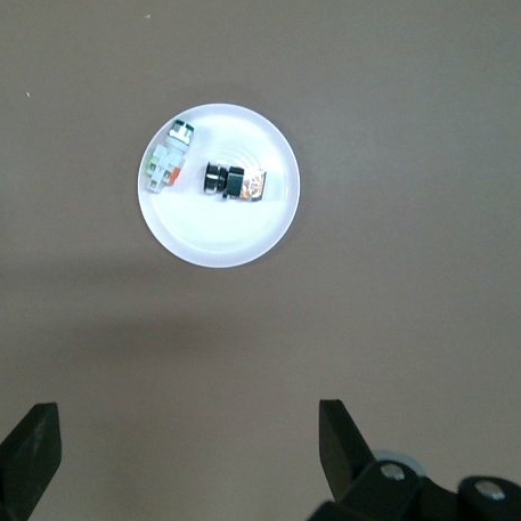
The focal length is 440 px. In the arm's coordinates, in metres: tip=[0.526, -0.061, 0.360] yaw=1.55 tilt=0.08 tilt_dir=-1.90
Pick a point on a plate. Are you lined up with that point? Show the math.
Plate: at (213, 230)
Spot straight below the gripper: (228, 271)
Offset right in the picture ≈ -0.017 m
Offset up in the picture ≈ 0.048 m
Picture right, in the arm's axes = (cos(yaw), sin(yaw)) = (cos(1.55), sin(1.55)) = (0.021, 1.000)
Picture up, in the arm's axes = (-sin(yaw), cos(yaw)) = (-1.000, 0.021)
Move = offset right × picture right + offset up × picture up = -0.017 × (0.021, 1.000) + 0.048 × (-1.000, 0.021) = (-0.048, -0.016) m
New position = tip + move = (0.526, -0.061) + (-0.048, -0.016) = (0.478, -0.077) m
Length of the move = √((-0.048)² + (-0.016)²) = 0.051 m
Lined up (within 0.02 m)? 0.051 ≥ 0.02, so no
